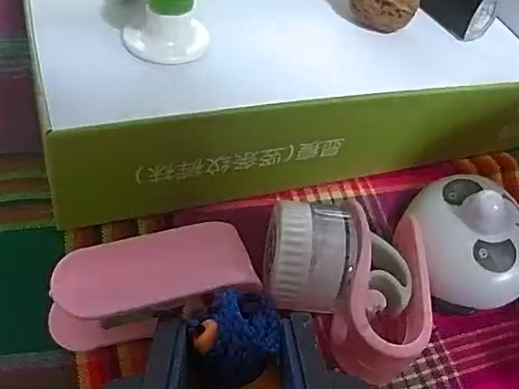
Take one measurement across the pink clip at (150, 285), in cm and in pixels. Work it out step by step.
Actual size ≈ 4.5 cm
Opposite edges: (51, 308), (251, 262)
Size in the image = √((251 − 51)² + (308 − 262)²) = 205 px
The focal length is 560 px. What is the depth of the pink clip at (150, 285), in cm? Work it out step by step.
Distance = focal length × actual size / size in the image = 560 × 4.5 / 205 = 12.3 cm
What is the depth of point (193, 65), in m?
0.20
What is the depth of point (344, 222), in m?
0.13
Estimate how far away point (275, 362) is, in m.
0.11
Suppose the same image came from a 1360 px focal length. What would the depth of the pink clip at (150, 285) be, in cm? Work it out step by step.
Distance = focal length × actual size / size in the image = 1360 × 4.5 / 205 = 29.9 cm
